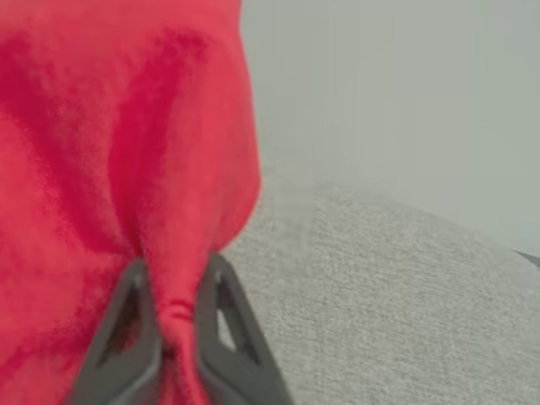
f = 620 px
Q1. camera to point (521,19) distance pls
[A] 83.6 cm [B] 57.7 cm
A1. B

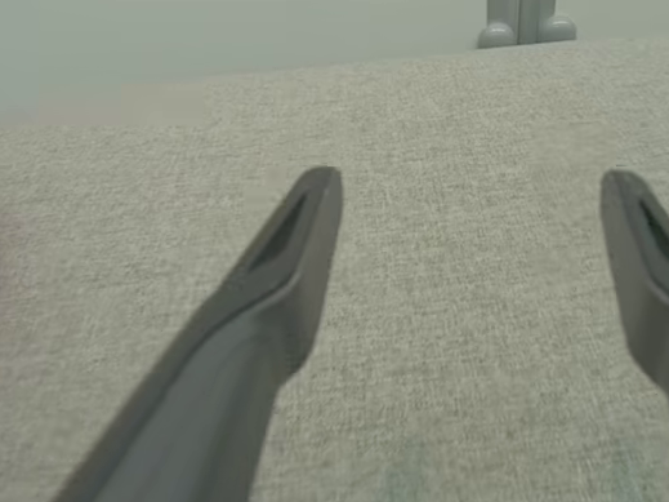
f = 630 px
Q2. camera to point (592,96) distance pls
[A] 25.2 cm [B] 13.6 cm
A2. A

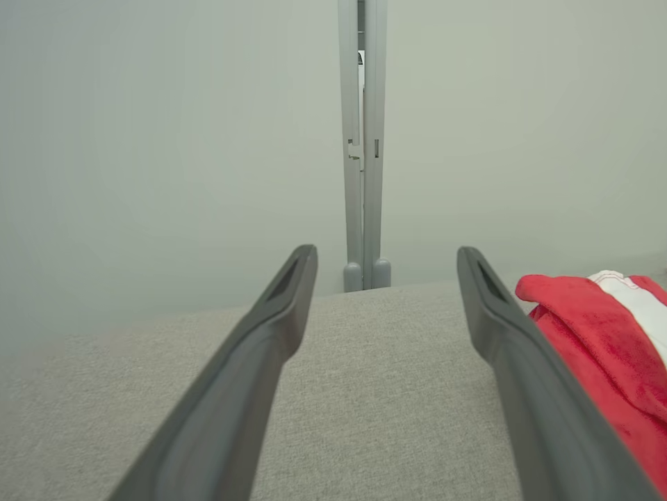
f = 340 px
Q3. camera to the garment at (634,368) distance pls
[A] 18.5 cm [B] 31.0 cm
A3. A

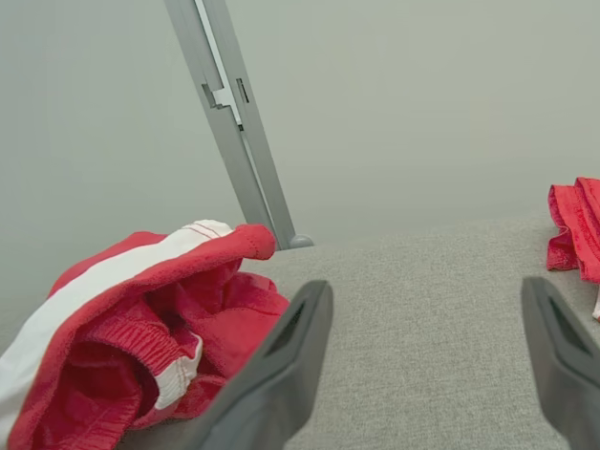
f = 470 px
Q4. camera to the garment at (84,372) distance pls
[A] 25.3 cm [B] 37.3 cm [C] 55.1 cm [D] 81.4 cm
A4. A

